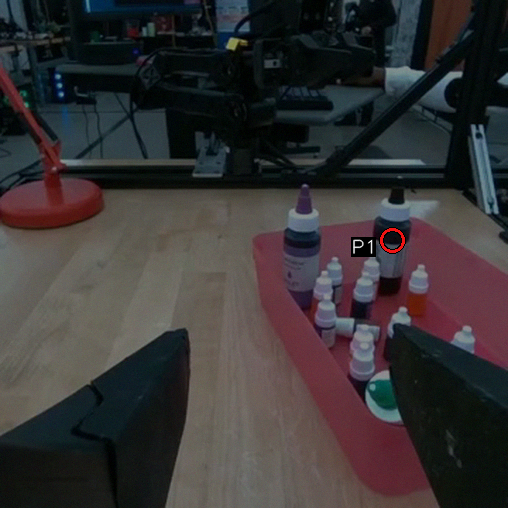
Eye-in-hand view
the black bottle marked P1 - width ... 34 millimetres.
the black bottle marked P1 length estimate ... 108 millimetres.
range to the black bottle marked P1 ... 446 millimetres.
